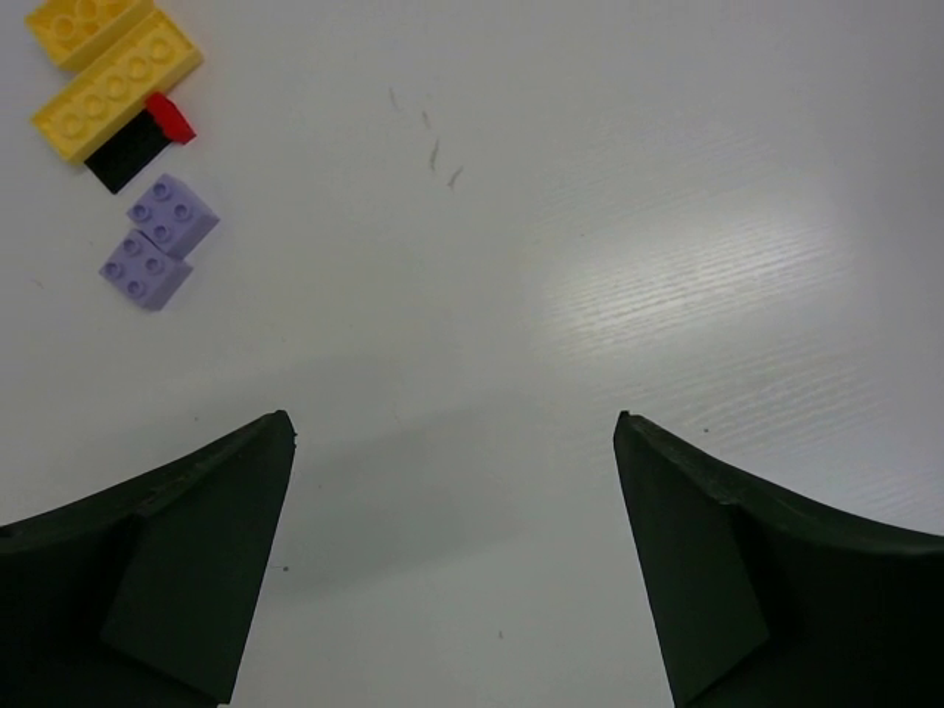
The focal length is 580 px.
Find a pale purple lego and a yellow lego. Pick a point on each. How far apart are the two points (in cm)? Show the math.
Pale purple lego: pixel (168, 214), depth ≈ 31.0 cm
Yellow lego: pixel (155, 55), depth ≈ 32.0 cm
Gap in the image plane ≈ 9.3 cm
Depth gap = 32.0 - 31.0 = 1.0 cm
Distance = √(gap in the image plane² + depth gap²) = √(9.3² + 1.0²) = 9.4 cm
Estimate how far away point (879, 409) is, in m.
0.317
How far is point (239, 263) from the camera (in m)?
0.329
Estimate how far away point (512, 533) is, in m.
0.325
